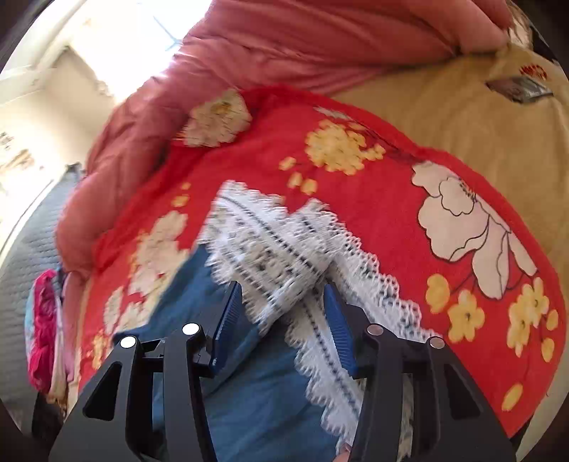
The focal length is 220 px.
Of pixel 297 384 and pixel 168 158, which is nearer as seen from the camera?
pixel 297 384

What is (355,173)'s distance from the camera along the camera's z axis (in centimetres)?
17.3

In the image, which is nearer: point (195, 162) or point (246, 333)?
point (246, 333)

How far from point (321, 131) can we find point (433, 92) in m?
0.16

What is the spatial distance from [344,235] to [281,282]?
0.05m

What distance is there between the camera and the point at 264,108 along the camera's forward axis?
34.2cm

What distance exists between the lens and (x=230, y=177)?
0.30 metres

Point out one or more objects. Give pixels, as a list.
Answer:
- lace hem (270, 248)

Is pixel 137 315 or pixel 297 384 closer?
pixel 297 384

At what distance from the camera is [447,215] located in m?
0.10

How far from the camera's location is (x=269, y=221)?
5.92 inches

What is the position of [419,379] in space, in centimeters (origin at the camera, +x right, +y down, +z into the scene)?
(5.2, 5.5, 5.6)

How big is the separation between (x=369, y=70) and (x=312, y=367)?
0.40m

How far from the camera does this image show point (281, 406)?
0.312 feet

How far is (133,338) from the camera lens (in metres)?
0.06

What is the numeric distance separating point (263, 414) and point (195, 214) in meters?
0.28

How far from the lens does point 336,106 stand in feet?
0.82

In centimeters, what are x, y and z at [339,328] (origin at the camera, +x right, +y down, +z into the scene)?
(2.5, 4.1, 8.7)
